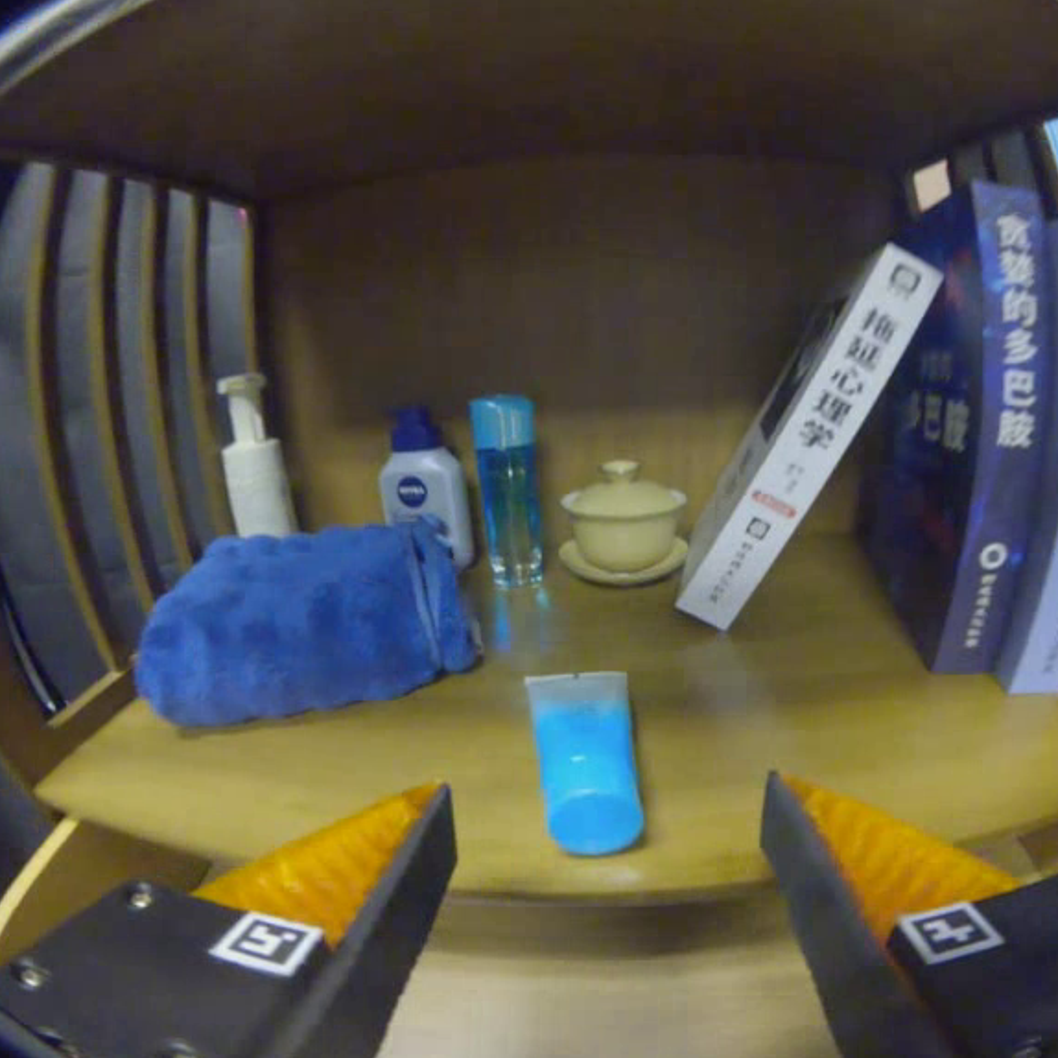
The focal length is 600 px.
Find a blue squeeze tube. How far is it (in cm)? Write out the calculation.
Location: (585, 760)
Edge pixels: (539, 769), (634, 756)
Apparent size = sqrt((634 - 539)**2 + (769 - 756)**2) = 96 px
Actual size ~ 3.1 cm
Distance = focal length * actual size / apparent size = 600 * 3.1 / 96 = 19.4 cm
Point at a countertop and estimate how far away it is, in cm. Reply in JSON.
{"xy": [819, 688], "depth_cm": 26.8}
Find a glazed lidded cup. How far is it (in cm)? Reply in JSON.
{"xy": [623, 520], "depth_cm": 36.2}
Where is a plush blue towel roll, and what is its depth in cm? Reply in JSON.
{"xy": [301, 622], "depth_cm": 23.9}
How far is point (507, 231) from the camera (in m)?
0.391
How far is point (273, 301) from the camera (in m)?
0.398
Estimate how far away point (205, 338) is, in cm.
32.2
